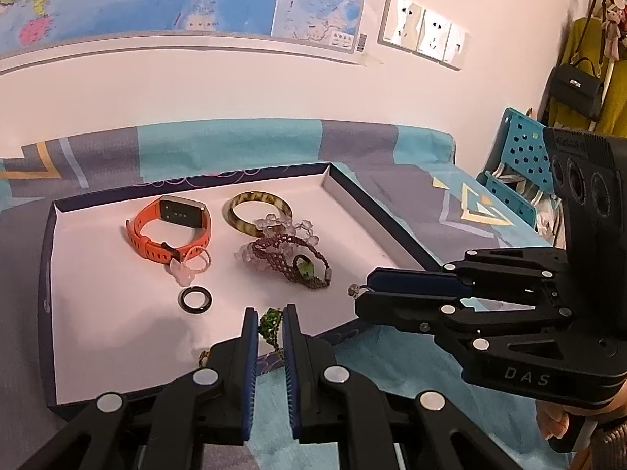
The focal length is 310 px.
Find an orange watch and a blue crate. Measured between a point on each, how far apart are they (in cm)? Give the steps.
Orange watch: at (182, 211), depth ~ 26.3 cm
Blue crate: at (523, 152), depth ~ 64.2 cm
Offset in the image plane ~ 82.9 cm
Depth offset = 64.2 - 26.3 = 37.9 cm
Total distance = sqrt(offset in the image plane**2 + depth offset**2) = sqrt(82.9**2 + 37.9**2) = 91.2 cm
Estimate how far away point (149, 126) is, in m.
0.330
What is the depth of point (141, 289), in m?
0.211
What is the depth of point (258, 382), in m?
0.176
